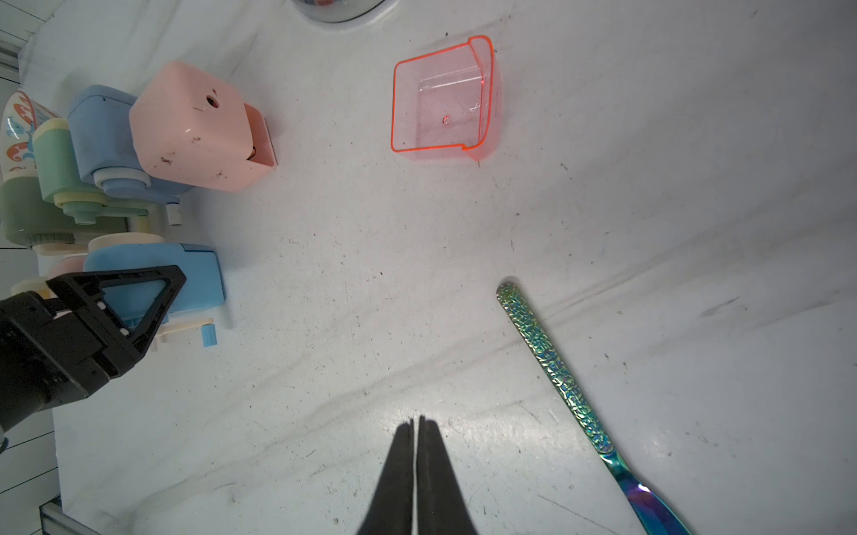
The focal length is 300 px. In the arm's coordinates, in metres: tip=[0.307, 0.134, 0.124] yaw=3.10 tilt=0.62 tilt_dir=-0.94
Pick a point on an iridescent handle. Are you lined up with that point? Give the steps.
Iridescent handle: at (510, 296)
Going straight down, the gripper lands at: (487, 351)
Gap right in the image ≈ 0.016 m
Gap up in the image ≈ 0.035 m
Image right, in the arm's axes = (cos(yaw), sin(yaw)) = (cos(3.10), sin(3.10)) = (-0.999, 0.042)
Image up, in the arm's axes = (-sin(yaw), cos(yaw)) = (-0.042, -0.999)
Move = gap right × image right + gap up × image up = 0.016 × (-0.999, 0.042) + 0.035 × (-0.042, -0.999) = (-0.017, -0.034) m
New position = tip + move = (0.307, 0.134) + (-0.017, -0.034) = (0.290, 0.100) m
Distance to move = √((-0.017)² + (-0.034)²) = 0.038 m
Lined up (within 0.02 m)? 0.038 ≥ 0.02, so no
